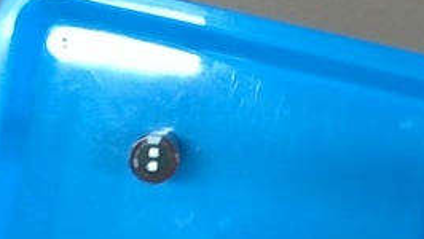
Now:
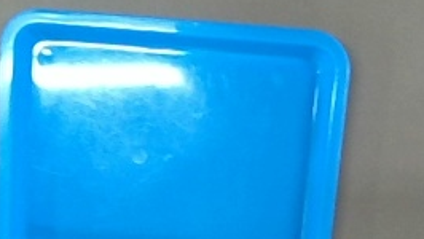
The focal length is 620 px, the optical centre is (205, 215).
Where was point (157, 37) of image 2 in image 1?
[236, 42]
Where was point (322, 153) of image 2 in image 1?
out of view
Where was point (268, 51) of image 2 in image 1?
[400, 87]
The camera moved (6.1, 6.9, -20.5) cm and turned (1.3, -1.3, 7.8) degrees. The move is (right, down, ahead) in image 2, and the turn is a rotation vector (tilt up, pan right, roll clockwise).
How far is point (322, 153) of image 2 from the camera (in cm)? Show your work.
Match in image 1: out of view, so can't triangulate
Depth ≈ 59.5 cm
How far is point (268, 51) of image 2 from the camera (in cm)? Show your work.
Match in image 1: (400, 87)
Lens distortion: small
Corrected for the turn = (400, 87) rotated by (-1.3, 1.3, -7.8) degrees = (396, 74)
Shift in x = 396 − 268 = 128 px
Pixels from centre = 396 − 205 = 191 px
Depth = (focal length × move right − pixels from centre × move ahead) ÷ shift = (620 × 6.1 − 191 × (-20.5)) ÷ 128 = (3782 − (-3915.5)) ÷ 128 = 7697.5 ÷ 128 = 60.1 cm
